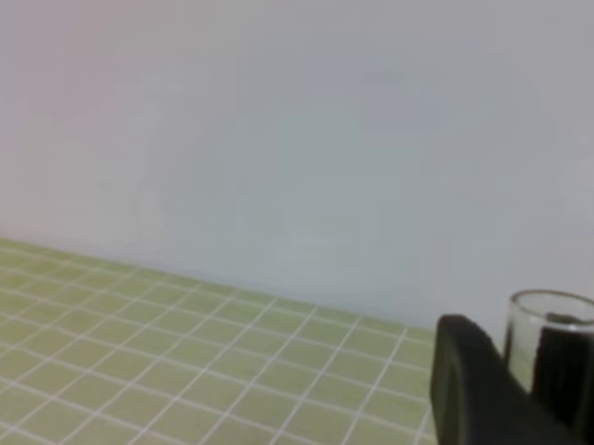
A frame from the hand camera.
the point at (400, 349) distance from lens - 53 cm
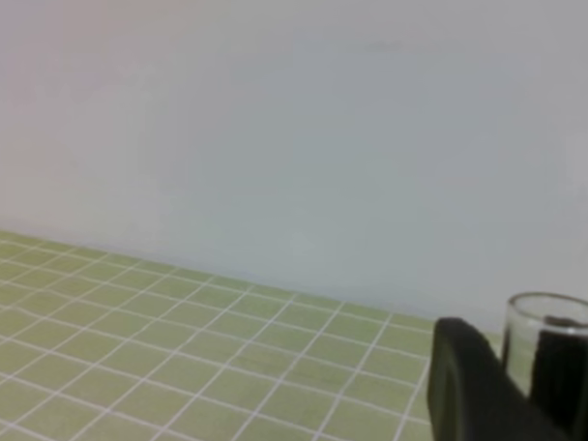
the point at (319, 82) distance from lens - 51 cm
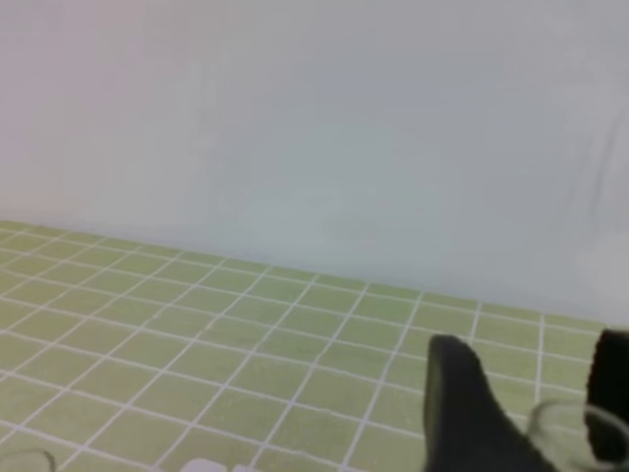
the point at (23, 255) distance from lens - 58 cm
